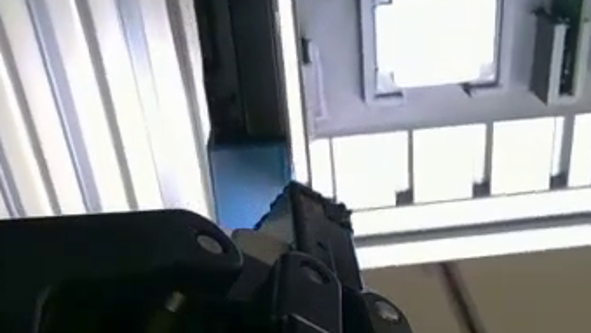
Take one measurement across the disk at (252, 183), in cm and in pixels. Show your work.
True size: about 1.9 cm
Edges: (214, 187), (290, 181)
Size in the image = sqrt((290 - 214)^2 + (187 - 181)^2) = 76 px
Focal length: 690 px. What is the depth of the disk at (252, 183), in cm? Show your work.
Depth = focal length * true size / size in the image = 690 * 1.9 / 76 = 17.2 cm
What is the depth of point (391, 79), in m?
0.299
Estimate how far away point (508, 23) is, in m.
0.292
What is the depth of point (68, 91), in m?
0.322
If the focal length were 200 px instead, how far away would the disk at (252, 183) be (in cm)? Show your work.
Depth = focal length * true size / size in the image = 200 * 1.9 / 76 = 5.0 cm
